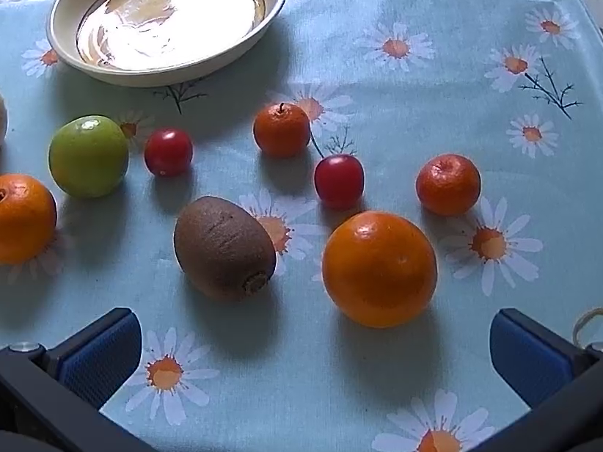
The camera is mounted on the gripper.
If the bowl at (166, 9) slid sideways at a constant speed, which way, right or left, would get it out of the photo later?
Right
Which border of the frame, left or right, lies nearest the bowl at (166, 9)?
Left
